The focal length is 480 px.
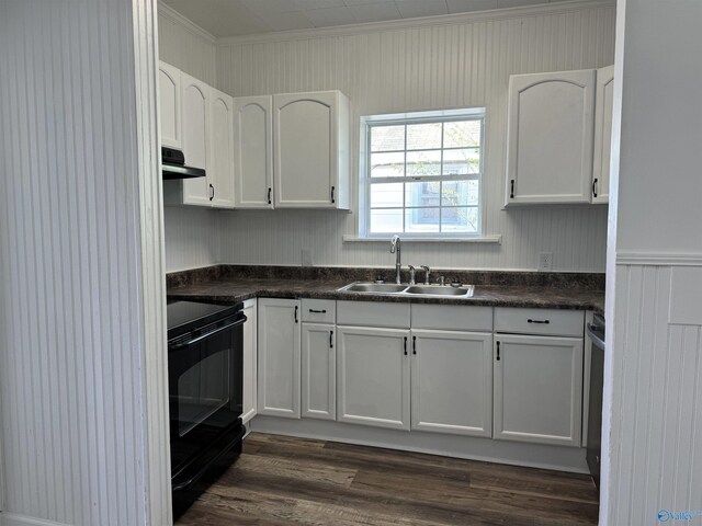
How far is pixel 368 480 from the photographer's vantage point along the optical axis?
246cm

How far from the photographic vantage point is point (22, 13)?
1787 mm

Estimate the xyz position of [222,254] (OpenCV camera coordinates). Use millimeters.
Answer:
(-985, -63, 3672)

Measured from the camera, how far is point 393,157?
136 inches

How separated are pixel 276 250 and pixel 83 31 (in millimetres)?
2023

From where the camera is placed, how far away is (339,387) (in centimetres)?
285

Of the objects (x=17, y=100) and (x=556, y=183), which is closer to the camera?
(x=17, y=100)

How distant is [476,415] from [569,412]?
48 cm

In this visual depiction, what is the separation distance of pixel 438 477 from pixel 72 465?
66.6 inches

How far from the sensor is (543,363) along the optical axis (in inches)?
100

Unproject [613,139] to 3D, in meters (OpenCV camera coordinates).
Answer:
(0.83, -0.39, 1.51)

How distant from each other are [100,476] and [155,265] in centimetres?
85

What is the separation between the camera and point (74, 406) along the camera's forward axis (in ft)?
6.09

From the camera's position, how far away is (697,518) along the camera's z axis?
150cm

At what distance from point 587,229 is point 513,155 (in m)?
0.70

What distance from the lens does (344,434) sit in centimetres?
292

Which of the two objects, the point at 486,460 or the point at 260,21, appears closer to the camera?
the point at 486,460

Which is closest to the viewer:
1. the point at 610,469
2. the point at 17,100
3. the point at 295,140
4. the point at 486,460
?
the point at 610,469

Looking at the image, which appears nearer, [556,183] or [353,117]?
[556,183]

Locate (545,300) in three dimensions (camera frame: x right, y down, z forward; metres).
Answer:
(1.02, 0.20, 2.52)

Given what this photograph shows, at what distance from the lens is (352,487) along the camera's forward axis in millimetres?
2396

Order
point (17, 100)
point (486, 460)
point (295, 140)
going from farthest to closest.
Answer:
point (295, 140) → point (486, 460) → point (17, 100)

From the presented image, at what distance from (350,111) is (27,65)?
198 cm
